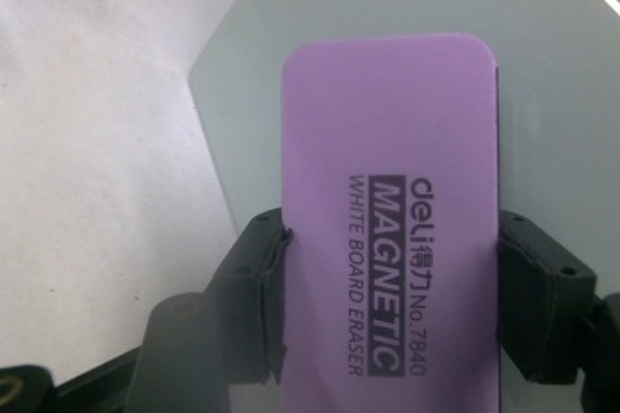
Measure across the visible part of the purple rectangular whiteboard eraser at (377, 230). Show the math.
Actual size ≈ 4.6 cm
Endpoints: (293, 230), (496, 230)
Apparent size = 496 - 293 = 203 px
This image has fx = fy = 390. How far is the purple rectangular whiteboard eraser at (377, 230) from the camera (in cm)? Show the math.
Depth = focal length · actual size / apparent size = 390 · 4.6 / 203 = 8.8 cm
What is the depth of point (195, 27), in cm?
23.8
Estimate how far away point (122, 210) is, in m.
0.168
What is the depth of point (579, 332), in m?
0.071
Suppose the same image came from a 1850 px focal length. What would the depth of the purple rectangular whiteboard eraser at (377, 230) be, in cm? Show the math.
Depth = focal length · actual size / apparent size = 1850 · 4.6 / 203 = 41.9 cm
